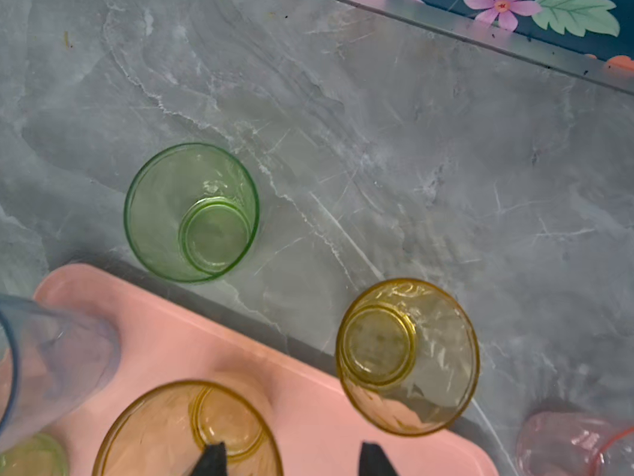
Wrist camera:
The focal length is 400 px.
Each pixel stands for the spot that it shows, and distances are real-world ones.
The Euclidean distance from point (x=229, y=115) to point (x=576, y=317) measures 12.9 inches.
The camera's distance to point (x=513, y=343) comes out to 13.3 inches.
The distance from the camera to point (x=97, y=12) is 14.2 inches.
